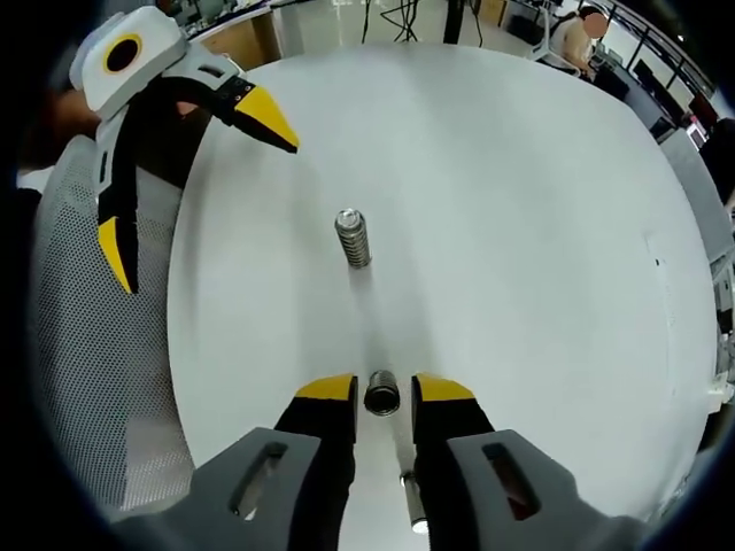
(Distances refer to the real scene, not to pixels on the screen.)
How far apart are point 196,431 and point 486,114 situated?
438 millimetres

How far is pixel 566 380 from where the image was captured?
0.447 ft

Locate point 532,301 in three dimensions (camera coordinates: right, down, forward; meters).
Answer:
(0.118, 0.023, 0.158)

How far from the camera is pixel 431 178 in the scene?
0.191m

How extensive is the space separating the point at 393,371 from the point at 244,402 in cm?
11.2

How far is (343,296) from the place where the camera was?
0.533 feet

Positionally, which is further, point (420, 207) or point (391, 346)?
point (420, 207)

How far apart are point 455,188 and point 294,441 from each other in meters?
0.199

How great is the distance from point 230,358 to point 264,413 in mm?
48

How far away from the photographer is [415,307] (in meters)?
0.159

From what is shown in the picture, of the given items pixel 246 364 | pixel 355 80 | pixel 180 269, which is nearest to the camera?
pixel 246 364

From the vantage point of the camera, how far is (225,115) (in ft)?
0.336

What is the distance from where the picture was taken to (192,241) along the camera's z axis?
180 millimetres

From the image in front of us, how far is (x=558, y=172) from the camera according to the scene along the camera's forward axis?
0.198 meters

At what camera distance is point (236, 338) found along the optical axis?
0.505ft

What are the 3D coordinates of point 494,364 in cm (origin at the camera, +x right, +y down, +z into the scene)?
(8.1, 6.5, 14.5)

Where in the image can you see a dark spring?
(381,395)

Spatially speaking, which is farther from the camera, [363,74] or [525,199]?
[363,74]
